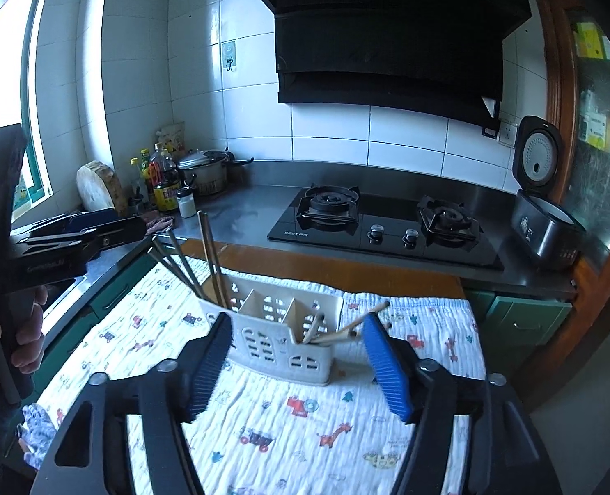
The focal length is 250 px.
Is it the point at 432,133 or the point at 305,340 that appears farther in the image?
the point at 432,133

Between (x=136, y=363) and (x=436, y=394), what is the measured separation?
479 mm

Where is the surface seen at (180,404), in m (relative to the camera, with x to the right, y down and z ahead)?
(-0.040, 0.051, 0.063)

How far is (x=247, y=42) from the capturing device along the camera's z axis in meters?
0.814

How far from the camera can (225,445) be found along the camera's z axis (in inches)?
9.98

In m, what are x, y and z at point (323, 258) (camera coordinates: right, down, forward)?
(0.048, 0.027, 0.645)

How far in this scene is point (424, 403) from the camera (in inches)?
2.68

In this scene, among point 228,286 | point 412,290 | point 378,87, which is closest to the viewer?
point 228,286

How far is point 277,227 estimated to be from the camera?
793 mm

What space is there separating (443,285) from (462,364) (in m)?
0.228

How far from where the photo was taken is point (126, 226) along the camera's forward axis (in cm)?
15.0

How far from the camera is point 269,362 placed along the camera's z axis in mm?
337

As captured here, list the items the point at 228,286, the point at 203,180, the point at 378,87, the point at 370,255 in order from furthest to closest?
1. the point at 203,180
2. the point at 378,87
3. the point at 370,255
4. the point at 228,286

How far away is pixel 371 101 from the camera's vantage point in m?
0.818

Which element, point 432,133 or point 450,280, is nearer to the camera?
point 450,280

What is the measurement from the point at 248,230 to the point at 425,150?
0.772 meters

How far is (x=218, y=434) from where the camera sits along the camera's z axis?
0.876 ft

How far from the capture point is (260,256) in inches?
25.50

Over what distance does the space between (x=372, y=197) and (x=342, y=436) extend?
0.913 meters

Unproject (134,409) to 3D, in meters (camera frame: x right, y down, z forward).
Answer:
(-0.061, 0.058, 0.061)

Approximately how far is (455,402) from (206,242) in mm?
346

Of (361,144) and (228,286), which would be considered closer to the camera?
(228,286)

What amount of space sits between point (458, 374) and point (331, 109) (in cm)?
98.9
